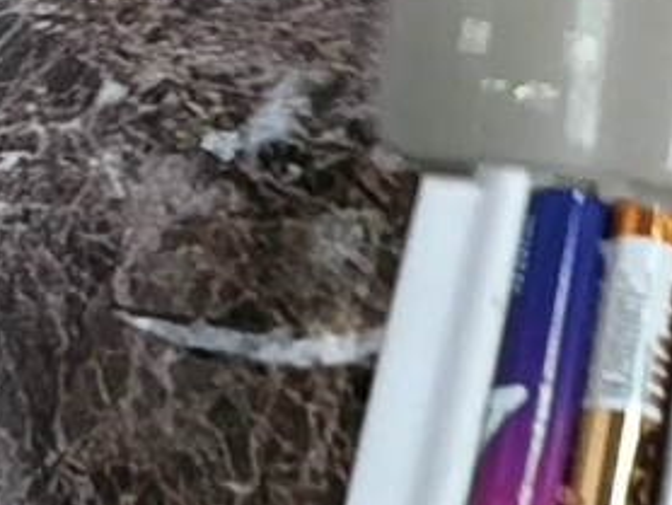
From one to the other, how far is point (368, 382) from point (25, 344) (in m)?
0.054

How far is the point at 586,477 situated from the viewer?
0.276ft

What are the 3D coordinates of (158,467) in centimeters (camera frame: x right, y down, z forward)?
(-2.5, 2.9, 11.2)

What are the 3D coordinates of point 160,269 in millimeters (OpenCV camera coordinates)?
(-26, 2, 124)

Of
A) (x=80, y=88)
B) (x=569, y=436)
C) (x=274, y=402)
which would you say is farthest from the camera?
(x=80, y=88)

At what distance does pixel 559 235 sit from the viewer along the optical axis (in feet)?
0.314

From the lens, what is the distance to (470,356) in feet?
0.299

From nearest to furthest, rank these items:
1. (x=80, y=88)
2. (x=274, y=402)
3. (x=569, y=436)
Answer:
(x=569, y=436) → (x=274, y=402) → (x=80, y=88)

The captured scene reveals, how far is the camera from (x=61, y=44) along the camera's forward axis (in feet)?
0.481

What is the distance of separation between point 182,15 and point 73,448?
3.01 inches

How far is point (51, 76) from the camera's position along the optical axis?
144 mm

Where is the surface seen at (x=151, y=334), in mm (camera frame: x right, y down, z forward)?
(-27, 12, 120)

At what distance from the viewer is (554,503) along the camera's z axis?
0.083m

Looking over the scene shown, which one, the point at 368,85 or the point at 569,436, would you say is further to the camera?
the point at 368,85

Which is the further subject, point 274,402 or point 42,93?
point 42,93

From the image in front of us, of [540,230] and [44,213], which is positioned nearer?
[540,230]

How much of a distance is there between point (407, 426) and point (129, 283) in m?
0.054

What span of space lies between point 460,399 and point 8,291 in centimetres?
7.7

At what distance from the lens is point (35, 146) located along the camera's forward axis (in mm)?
138

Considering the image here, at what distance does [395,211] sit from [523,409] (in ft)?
0.139

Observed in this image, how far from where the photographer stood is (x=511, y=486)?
84 millimetres

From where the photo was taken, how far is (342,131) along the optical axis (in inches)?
5.06
